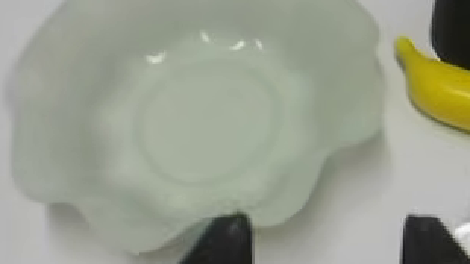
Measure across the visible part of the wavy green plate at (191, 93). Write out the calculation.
Real size ≈ 20.8 cm
Edge pixels: (11, 131), (376, 53)
Apparent size = √((376 − 11)² + (131 − 53)²) = 373 px
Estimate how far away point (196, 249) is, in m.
0.105
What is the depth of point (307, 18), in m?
0.473
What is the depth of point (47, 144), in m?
0.409
